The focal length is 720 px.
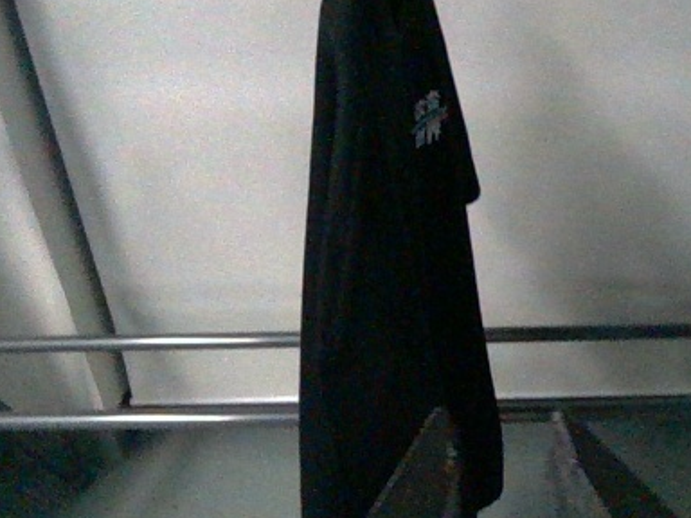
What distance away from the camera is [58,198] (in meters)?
1.53

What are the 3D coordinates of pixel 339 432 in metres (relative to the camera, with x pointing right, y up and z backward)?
(-0.002, -0.080, -0.333)

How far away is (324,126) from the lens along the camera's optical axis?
0.31 m

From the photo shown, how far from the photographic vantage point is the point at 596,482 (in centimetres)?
7.8

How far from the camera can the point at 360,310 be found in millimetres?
328

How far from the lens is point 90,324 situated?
1.66m

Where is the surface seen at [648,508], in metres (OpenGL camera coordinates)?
(0.032, -0.027, -0.073)

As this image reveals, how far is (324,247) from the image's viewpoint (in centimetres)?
31.4

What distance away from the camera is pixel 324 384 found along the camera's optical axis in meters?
0.33

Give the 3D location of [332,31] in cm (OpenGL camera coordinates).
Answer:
(-0.5, 9.7, -30.9)

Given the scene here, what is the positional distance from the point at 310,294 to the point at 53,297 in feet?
4.53

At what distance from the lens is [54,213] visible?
1.52 metres

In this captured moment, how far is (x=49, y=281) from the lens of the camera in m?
1.55

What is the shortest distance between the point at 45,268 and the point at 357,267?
1357mm
